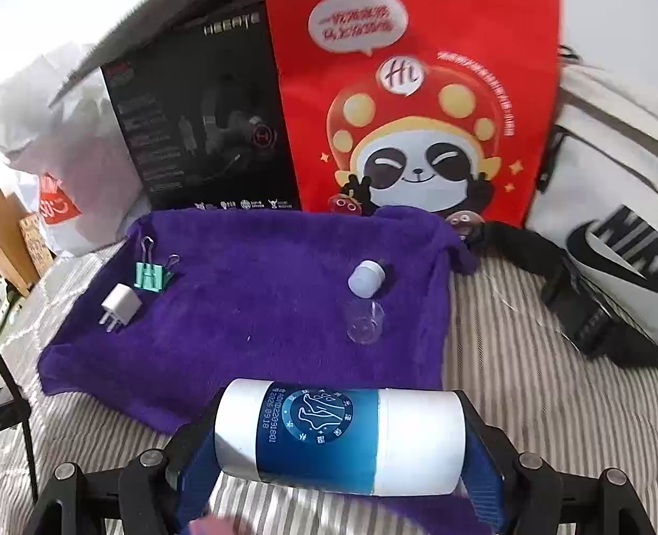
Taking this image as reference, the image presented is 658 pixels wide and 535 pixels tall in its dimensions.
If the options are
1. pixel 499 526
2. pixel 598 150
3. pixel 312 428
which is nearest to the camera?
pixel 499 526

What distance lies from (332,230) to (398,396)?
211 millimetres

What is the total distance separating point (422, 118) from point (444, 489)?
252 millimetres

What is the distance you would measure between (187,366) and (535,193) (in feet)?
1.123

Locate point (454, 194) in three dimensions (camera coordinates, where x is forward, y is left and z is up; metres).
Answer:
(0.278, -0.113, 0.069)

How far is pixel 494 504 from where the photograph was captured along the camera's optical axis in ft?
0.181

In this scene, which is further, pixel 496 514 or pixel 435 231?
pixel 435 231

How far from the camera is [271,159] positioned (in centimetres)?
31.5

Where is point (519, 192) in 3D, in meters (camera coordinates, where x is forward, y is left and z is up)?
(0.262, -0.176, 0.076)

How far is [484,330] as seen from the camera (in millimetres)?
227

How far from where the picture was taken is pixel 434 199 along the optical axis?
0.285 metres

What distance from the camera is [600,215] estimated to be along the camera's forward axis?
0.200 metres

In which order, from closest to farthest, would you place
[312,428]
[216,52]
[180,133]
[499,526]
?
1. [499,526]
2. [312,428]
3. [216,52]
4. [180,133]

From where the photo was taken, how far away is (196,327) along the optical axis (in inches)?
10.03

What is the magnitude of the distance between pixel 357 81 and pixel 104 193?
0.324 metres

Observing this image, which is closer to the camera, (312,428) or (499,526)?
(499,526)

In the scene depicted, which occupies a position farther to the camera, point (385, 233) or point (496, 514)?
point (385, 233)

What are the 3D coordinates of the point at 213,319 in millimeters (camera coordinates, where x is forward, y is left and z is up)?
(260, 98, -42)

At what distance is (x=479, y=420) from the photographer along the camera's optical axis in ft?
0.268

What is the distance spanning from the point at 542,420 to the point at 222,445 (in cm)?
20.1

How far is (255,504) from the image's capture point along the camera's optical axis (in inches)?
6.05

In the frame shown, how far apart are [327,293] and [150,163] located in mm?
271

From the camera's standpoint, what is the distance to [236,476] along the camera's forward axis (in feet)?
0.279
